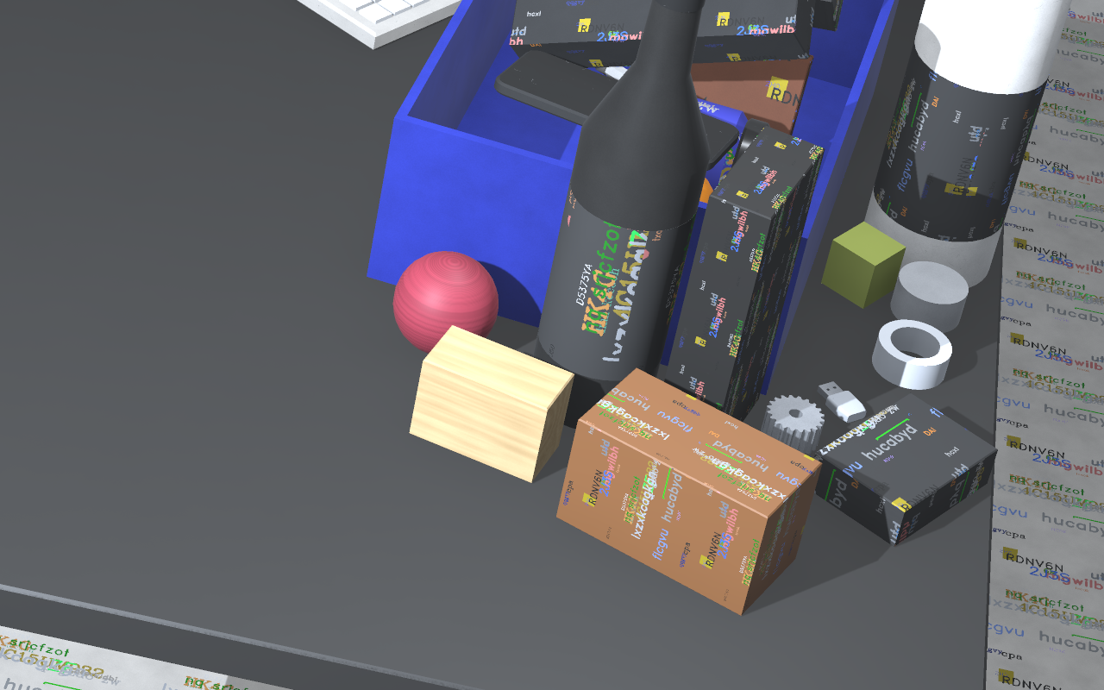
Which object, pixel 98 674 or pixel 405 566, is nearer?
pixel 405 566

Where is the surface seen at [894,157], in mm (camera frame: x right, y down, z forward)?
(221, -121, 2217)

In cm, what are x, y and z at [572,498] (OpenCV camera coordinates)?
(1.2, 8.9, 198.2)

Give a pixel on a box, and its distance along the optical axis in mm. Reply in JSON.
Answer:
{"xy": [903, 468], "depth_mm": 2043}

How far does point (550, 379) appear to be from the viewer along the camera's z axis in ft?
6.584

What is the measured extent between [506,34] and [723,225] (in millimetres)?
482

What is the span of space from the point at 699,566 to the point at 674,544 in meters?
0.019

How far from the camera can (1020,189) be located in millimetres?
3820

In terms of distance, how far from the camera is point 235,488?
77.46 inches

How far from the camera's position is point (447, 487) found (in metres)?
2.001

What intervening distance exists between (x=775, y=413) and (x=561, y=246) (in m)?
0.175

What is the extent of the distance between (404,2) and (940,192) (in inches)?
16.53

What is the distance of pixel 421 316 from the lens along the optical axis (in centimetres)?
206.1

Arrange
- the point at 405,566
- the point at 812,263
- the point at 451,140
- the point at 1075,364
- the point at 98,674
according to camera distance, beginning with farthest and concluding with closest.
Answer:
the point at 1075,364, the point at 98,674, the point at 812,263, the point at 451,140, the point at 405,566

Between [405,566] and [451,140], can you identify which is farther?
[451,140]

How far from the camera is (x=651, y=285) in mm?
2006

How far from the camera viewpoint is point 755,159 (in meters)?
1.985

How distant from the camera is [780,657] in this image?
1933 mm
